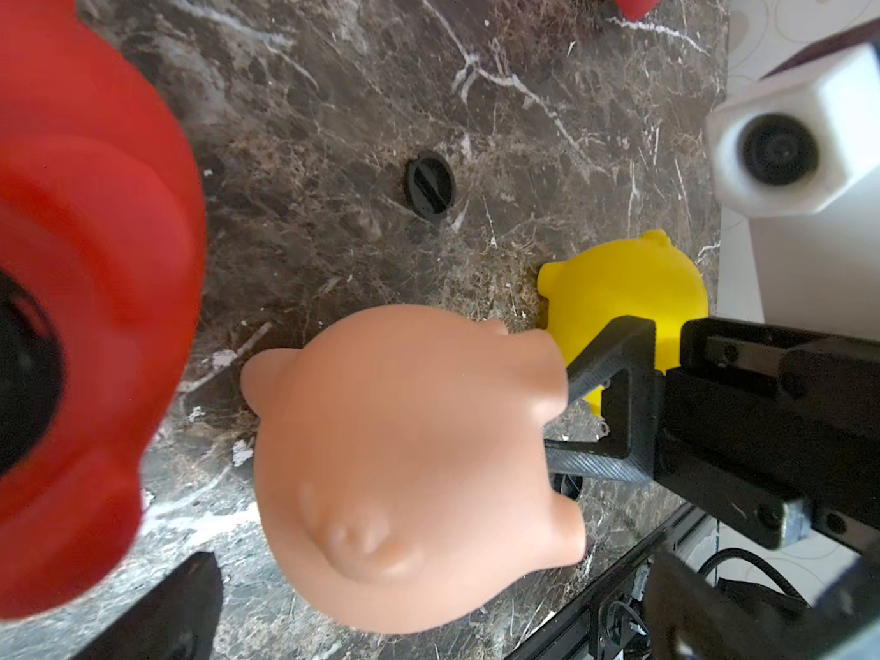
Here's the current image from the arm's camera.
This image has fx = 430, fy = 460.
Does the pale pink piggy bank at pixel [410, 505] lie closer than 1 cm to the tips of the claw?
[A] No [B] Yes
A
